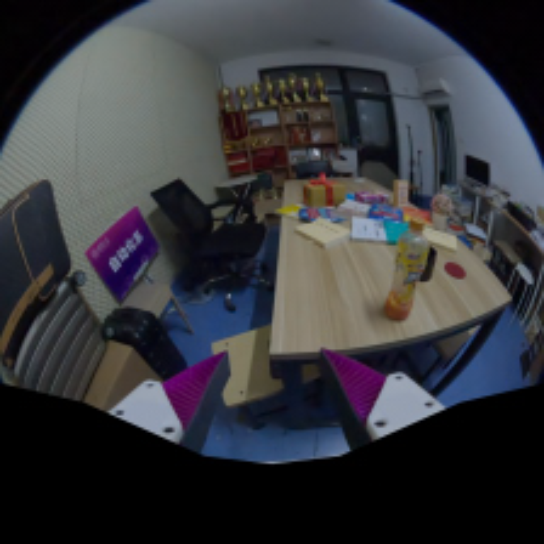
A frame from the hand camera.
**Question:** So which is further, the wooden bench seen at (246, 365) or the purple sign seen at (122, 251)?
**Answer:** The purple sign is further away.

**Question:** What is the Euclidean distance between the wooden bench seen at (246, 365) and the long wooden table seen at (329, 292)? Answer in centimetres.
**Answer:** About 39.1cm.

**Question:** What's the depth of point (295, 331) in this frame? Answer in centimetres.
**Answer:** About 42.9cm.

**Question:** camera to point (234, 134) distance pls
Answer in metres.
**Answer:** Around 2.388m.

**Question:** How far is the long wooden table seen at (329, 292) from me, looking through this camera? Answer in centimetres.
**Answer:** About 51.1cm from the camera.

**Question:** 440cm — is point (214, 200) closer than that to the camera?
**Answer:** Yes.

